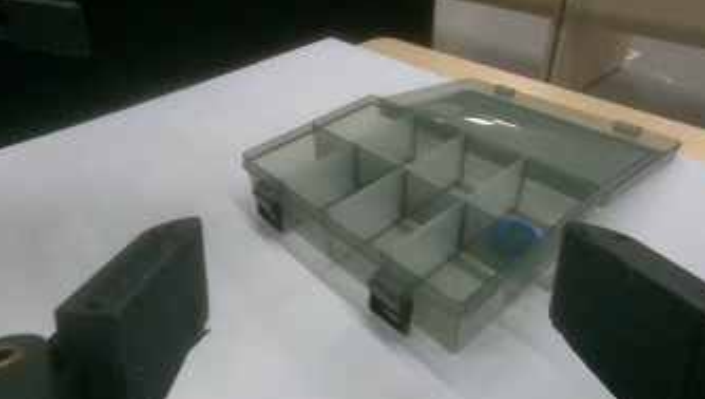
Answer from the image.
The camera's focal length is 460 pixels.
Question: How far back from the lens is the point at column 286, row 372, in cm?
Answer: Depth: 22.9 cm.

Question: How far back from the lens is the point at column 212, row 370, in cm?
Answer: Depth: 23.2 cm.

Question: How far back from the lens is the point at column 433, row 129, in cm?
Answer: Depth: 35.7 cm.

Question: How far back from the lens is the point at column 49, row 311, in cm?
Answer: Depth: 27.1 cm.

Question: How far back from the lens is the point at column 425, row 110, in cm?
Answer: Depth: 41.4 cm.

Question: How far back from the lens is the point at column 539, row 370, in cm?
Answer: Depth: 22.4 cm.

